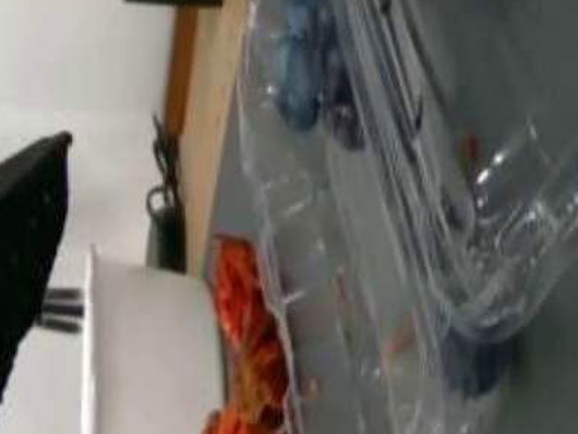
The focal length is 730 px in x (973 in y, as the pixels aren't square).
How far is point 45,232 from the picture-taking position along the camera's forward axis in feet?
0.36

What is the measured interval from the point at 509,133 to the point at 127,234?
781 millimetres

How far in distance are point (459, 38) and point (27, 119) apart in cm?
67.7

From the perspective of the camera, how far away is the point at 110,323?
0.48 metres

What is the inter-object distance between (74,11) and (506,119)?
1.951ft

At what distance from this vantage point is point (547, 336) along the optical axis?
0.17 meters

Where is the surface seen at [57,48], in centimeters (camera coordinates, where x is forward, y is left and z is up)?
(72.1, 23.1, 12.5)

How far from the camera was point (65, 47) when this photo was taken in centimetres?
72.2

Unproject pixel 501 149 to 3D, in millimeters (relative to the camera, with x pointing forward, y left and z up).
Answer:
(183, -54, 13)

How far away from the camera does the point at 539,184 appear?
0.551 ft

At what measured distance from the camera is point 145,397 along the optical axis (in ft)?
1.53

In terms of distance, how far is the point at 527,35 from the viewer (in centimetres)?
17.3

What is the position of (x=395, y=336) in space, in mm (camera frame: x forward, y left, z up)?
(244, -35, -30)

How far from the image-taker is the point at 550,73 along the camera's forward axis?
165 mm

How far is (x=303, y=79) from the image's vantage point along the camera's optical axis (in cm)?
28.1
